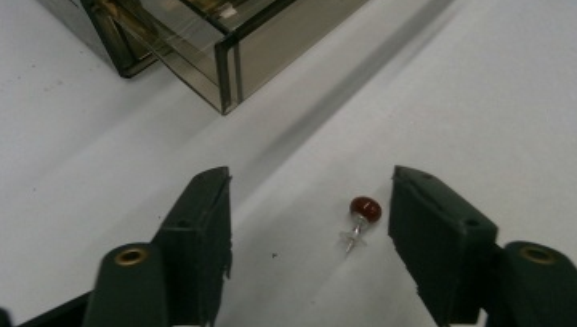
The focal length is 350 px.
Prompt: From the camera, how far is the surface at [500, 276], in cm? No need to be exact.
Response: 7cm

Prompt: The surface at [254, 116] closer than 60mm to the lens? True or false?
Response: False

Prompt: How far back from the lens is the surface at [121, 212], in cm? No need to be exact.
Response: 13cm

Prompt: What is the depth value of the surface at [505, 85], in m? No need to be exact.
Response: 0.17m

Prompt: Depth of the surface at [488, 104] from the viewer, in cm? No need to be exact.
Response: 16cm

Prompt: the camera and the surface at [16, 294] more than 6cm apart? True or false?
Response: True

